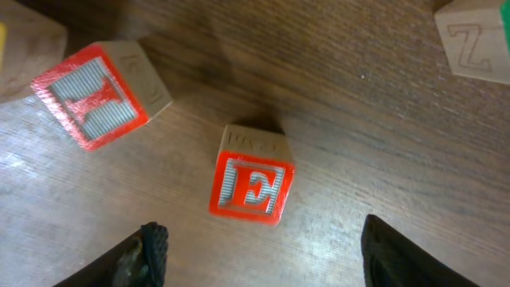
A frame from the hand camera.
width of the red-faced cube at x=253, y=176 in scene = 31 millimetres
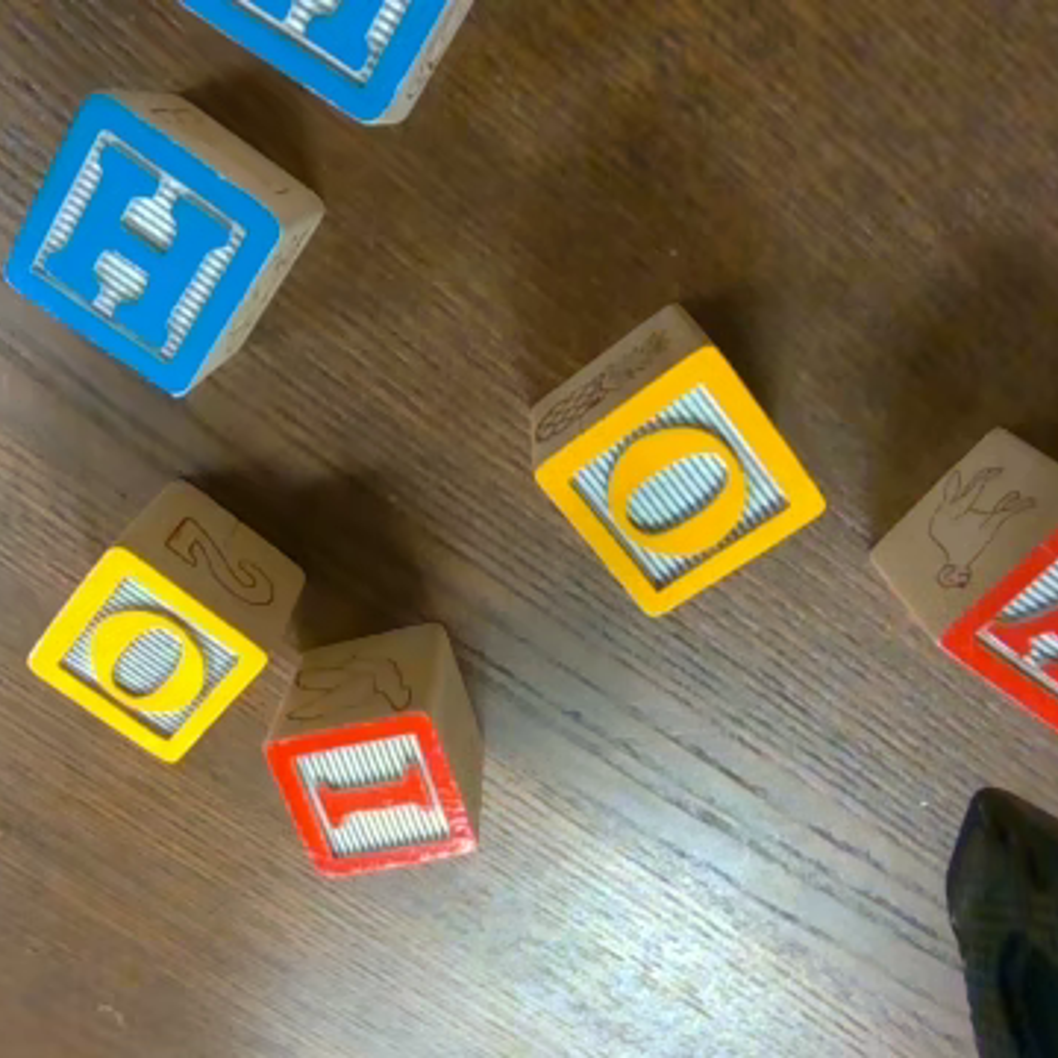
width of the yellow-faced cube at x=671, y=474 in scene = 29 millimetres
